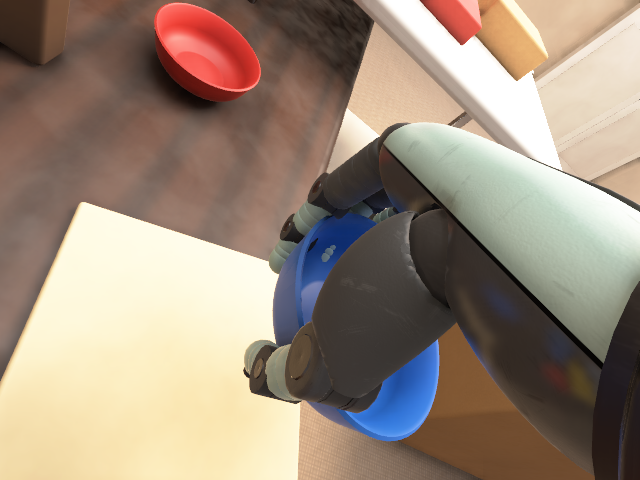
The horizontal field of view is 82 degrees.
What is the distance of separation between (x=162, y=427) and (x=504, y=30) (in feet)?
2.39

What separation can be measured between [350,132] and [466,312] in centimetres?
97.0

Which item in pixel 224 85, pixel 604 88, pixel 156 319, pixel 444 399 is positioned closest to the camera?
pixel 156 319

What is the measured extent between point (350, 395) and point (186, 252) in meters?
0.21

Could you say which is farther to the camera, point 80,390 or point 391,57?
point 391,57

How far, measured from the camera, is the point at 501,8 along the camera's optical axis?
1.943ft

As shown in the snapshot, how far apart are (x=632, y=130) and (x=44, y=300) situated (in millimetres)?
4715

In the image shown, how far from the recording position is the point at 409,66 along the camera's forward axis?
2877 mm

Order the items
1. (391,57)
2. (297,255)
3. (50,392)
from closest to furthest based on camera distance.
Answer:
(297,255), (50,392), (391,57)

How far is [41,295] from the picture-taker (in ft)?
0.68

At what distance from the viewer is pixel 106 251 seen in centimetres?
23.8

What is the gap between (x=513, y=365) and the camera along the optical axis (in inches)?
2.19

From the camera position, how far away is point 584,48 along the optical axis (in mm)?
3117

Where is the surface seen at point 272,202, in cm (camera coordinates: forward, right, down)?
(35.3, -4.6, -3.6)

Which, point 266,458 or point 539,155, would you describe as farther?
point 539,155

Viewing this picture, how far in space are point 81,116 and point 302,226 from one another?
22.0 cm

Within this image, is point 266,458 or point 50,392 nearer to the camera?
point 50,392

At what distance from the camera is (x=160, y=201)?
11.19 inches

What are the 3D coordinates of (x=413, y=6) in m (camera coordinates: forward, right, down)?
(0.487, 0.124, -0.310)

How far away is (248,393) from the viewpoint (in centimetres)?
25.4

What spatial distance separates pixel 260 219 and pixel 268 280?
6.3 centimetres

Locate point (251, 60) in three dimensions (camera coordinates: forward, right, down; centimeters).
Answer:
(37.3, -7.0, -18.2)

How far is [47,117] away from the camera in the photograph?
0.26 meters
